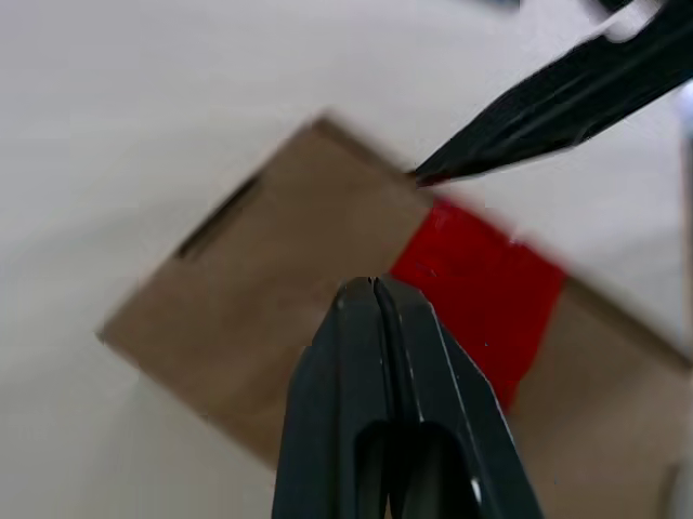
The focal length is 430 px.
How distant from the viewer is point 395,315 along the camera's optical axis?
0.231 ft

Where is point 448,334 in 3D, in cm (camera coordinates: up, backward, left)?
(-1.2, -6.7, -1.6)

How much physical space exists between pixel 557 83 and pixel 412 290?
2.70 inches

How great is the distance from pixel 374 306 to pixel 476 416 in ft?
0.08

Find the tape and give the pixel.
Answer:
(483,287)

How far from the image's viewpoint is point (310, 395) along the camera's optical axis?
60mm

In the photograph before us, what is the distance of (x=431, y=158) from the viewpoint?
0.423ft

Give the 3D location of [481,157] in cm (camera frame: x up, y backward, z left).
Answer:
(2.9, -11.7, -3.7)

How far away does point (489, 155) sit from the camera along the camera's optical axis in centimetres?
11.6

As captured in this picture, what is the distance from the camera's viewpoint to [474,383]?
0.06 m

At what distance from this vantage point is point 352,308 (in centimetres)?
7.2

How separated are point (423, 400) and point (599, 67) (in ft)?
0.31

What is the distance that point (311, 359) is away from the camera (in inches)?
2.59

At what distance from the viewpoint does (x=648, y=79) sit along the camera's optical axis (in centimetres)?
10.4
